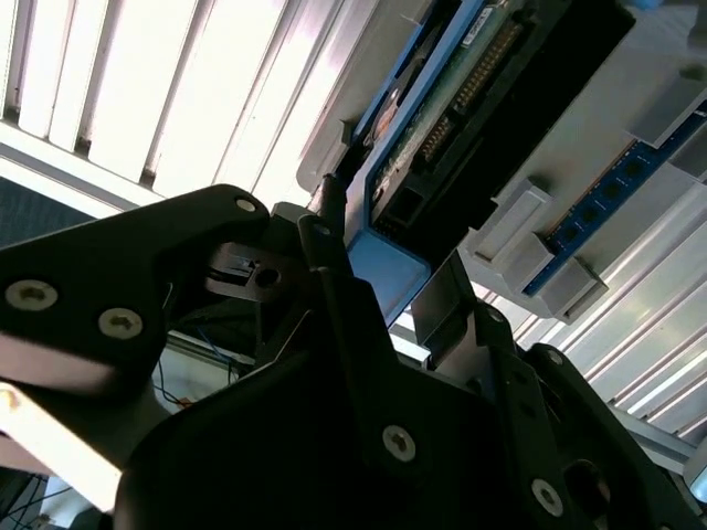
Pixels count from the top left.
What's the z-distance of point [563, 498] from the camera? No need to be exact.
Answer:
About 0.07 meters
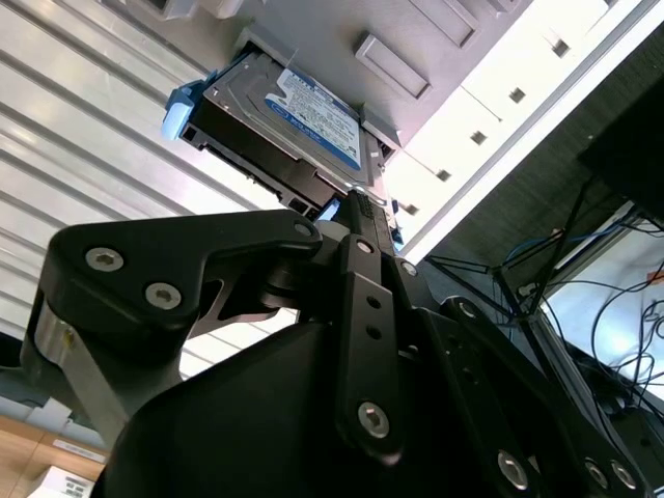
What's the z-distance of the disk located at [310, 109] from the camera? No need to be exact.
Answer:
About 0.23 meters
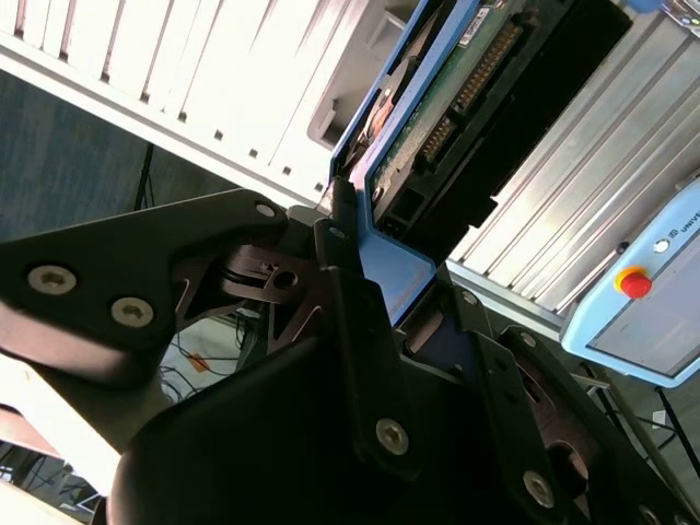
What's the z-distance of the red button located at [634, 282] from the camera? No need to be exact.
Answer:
About 0.48 meters
